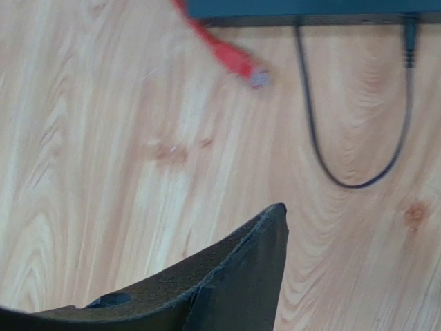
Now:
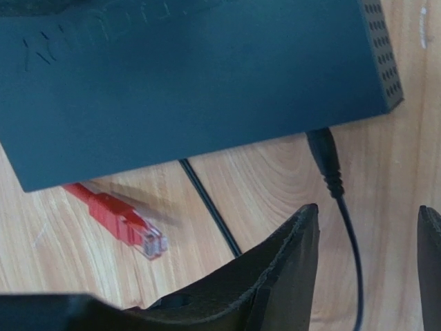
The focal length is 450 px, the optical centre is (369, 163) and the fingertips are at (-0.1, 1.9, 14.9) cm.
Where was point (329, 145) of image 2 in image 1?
[416, 30]
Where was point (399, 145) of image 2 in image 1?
out of view
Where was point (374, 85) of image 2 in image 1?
out of view
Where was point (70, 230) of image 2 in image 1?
[179, 73]
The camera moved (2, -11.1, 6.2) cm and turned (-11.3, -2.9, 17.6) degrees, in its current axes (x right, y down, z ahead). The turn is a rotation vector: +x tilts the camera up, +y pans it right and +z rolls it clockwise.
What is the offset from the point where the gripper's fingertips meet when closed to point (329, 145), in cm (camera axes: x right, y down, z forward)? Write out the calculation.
In image 1: (416, 30)
Lens distortion: small
Corrected for the turn = (416, 30) rotated by (11.3, 2.9, -17.6) degrees = (383, -86)
Parallax in y = -86 − 145 = -231 px
Pixels from centre = -86 − 163 = -249 px
Depth = (focal length × move down − pixels from centre × move ahead) ÷ parallax = (450 × (-11.1) − (-249) × 6.2) ÷ (-231) = (-4995 − (-1543.8)) ÷ (-231) = -3451.2 ÷ (-231) = 14.9 cm
Right of the camera = (x − centre x) × depth ÷ focal length = (329 − 369) × 14.9 ÷ 450 = -1.3 cm
Down from the camera = (y − centre y) × depth ÷ focal length = (145 − 163) × 14.9 ÷ 450 = -0.6 cm
From the fingertips = (right, down, depth) − fingertips = (-1.3, -0.6, 14.9) − (-0.1, 1.9, 14.9) = (-1.2, -2.5, 0.0) cm
If I closed now, would that point be between the fingertips? no
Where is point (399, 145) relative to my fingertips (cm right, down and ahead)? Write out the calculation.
In image 1: out of view, so can't triangulate
Depth ≈ 16.1 cm
Right of the camera = (x − centre x) × depth ÷ focal length = (399 − 369) × 16.1 ÷ 450 = 1.1 cm
Down from the camera = (y − centre y) × depth ÷ focal length = (145 − 163) × 16.1 ÷ 450 = -0.6 cm
From the fingertips = (right, down, depth) − fingertips = (1.1, -0.6, 16.1) − (-0.1, 1.9, 14.9) = (1.2, -2.5, 1.2) cm
If I closed now, would that point be between the fingertips? no
